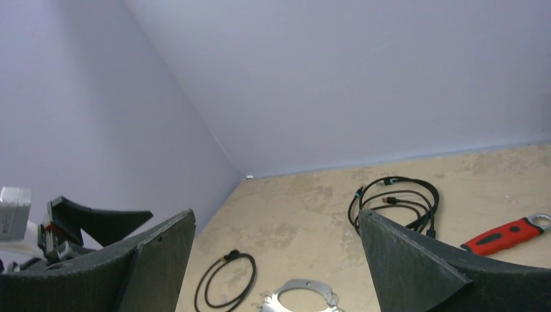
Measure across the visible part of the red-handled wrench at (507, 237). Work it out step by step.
Physical size ≈ 3.5 cm
Opposite edges: (503, 225), (512, 247)
Apparent size = √((512 − 503)² + (247 − 225)²) = 24 px
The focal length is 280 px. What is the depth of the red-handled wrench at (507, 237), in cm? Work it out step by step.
Distance from the camera = focal length × physical size / apparent size = 280 × 3.5 / 24 = 40.8 cm
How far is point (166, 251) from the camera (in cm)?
11.0
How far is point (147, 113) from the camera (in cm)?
88.6
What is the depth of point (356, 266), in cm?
54.1
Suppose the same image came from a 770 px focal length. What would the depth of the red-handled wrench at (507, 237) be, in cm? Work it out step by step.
Distance from the camera = focal length × physical size / apparent size = 770 × 3.5 / 24 = 112.3 cm
